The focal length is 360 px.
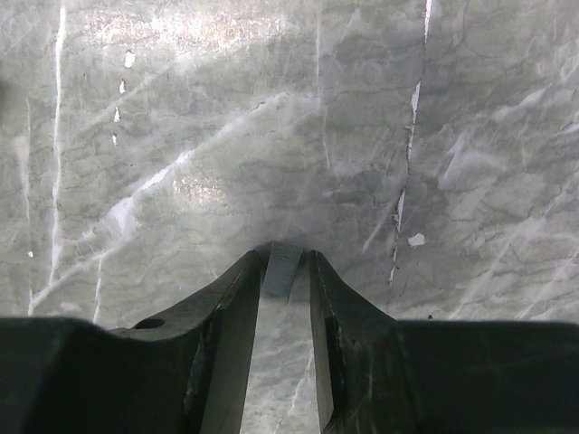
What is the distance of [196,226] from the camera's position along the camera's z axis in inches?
5.74

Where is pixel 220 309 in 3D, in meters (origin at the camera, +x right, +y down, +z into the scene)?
(-0.018, 0.023, 0.085)

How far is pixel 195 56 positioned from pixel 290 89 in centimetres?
3.4

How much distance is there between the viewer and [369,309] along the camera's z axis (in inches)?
3.37

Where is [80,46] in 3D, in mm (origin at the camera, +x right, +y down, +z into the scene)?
(-74, -58, 121)

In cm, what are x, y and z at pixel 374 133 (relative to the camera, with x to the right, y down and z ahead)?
(2.9, -3.0, 13.1)

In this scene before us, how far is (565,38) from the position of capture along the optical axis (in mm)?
118

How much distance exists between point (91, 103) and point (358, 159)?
0.328 feet

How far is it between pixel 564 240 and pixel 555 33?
0.264ft

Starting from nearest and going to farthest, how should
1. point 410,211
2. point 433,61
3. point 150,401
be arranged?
point 150,401
point 433,61
point 410,211

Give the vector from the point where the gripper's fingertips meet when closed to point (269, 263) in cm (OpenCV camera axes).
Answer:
(-0.6, 0.2, 0.1)

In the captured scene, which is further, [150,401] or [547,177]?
[547,177]

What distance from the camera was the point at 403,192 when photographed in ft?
0.457

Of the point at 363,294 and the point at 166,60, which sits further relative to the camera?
the point at 363,294

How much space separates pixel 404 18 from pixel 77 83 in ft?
0.380

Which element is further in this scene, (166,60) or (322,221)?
(322,221)

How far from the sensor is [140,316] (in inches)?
6.44

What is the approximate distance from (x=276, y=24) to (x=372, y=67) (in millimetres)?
35

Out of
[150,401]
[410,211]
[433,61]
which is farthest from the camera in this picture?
[410,211]

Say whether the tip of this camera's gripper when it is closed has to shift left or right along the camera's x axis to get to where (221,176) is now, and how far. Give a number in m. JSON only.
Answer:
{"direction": "left", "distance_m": 0.024}

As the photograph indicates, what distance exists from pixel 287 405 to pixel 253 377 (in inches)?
1.01

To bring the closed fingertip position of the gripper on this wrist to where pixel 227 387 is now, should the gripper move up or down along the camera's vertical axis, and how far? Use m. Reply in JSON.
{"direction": "down", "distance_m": 0.023}

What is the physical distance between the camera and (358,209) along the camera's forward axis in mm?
142

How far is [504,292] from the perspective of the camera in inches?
6.16

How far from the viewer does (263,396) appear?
18.2cm

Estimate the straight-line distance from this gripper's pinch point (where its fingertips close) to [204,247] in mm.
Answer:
33

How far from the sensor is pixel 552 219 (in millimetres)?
143
